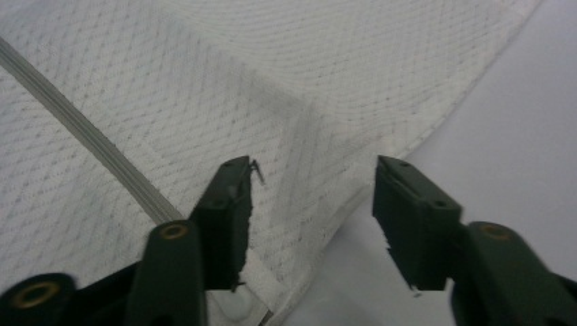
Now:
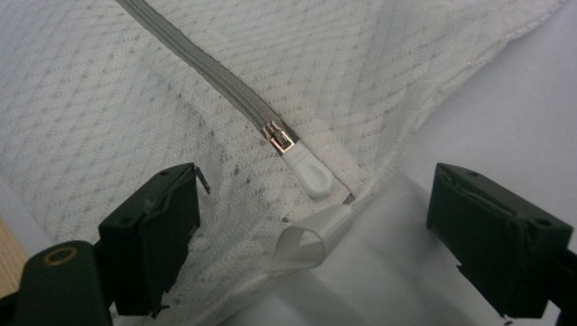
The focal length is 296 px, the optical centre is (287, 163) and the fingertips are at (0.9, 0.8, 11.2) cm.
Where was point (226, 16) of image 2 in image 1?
[159, 130]
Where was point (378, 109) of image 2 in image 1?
[296, 221]
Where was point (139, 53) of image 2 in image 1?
[75, 171]
